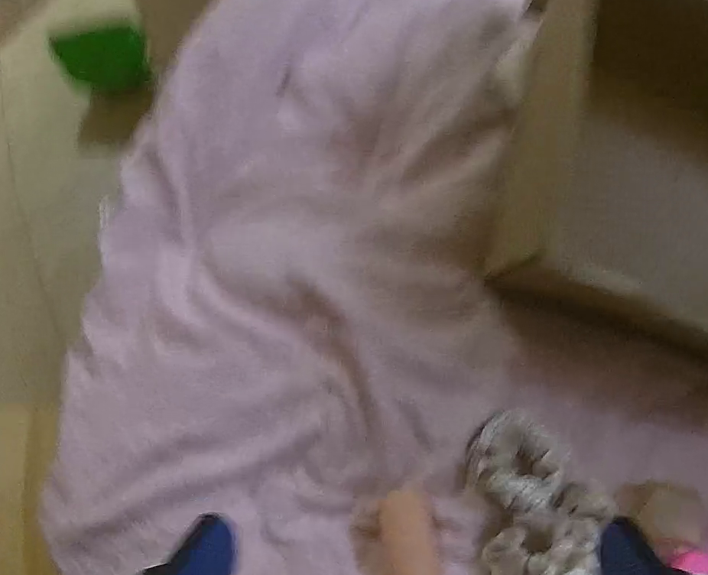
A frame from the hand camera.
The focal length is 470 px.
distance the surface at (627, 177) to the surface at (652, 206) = 22 mm
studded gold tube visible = No
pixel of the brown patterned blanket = No brown patterned blanket in view
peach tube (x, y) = (411, 550)
